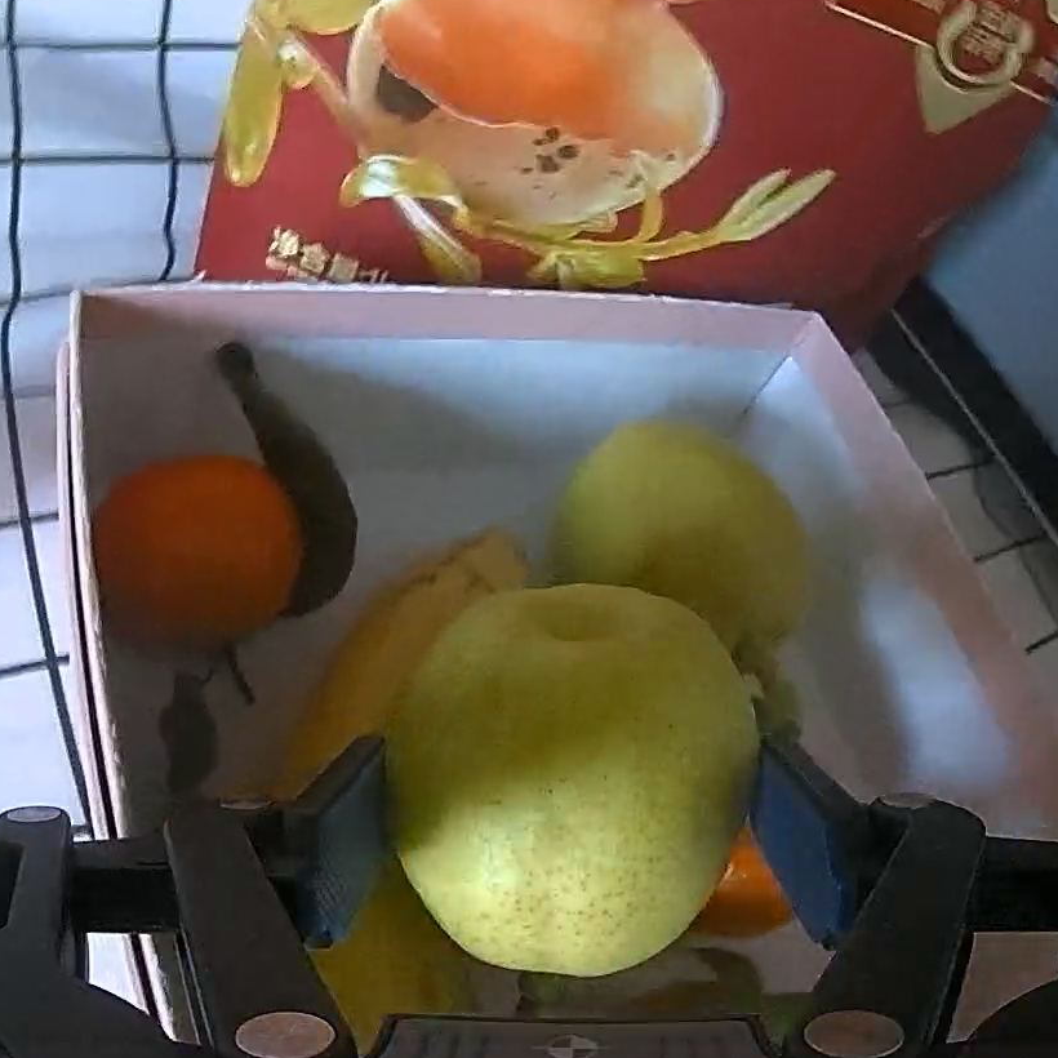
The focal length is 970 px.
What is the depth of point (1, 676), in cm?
18.1
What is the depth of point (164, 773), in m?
0.181
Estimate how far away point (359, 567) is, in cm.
22.2
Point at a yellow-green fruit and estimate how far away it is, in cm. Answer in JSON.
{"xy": [576, 739], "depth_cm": 12.2}
